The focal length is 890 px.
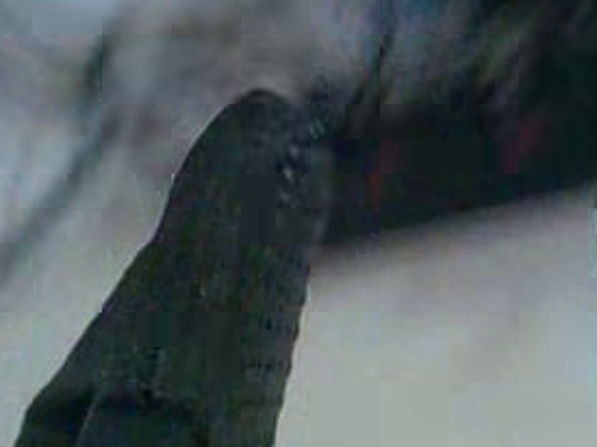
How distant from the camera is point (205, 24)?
0.442 meters

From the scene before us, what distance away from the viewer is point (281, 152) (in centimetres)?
9.3

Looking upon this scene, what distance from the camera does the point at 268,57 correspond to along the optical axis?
1.462 ft

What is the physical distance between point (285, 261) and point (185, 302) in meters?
0.020

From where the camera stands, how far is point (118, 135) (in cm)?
41.5

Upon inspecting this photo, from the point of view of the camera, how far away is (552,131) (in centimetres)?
29.7

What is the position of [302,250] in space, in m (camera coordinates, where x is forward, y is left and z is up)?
(0.097, -0.001, -0.003)

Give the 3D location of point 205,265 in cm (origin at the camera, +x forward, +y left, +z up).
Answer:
(7.4, 0.7, -0.3)

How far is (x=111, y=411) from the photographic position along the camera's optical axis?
0.215ft

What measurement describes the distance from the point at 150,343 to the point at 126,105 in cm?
36.1

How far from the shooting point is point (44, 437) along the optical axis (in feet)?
0.217

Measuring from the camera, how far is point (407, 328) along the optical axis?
26.2 cm

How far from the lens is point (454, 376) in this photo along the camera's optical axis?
0.766ft

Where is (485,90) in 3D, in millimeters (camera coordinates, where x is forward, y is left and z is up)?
(313, -68, 48)
